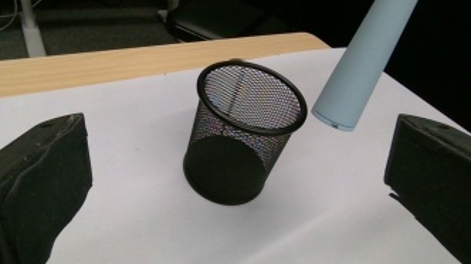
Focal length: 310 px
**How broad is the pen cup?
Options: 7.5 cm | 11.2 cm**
7.5 cm

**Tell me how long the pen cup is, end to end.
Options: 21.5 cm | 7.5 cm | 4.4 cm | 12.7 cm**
12.7 cm

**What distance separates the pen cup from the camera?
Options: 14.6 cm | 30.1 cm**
30.1 cm

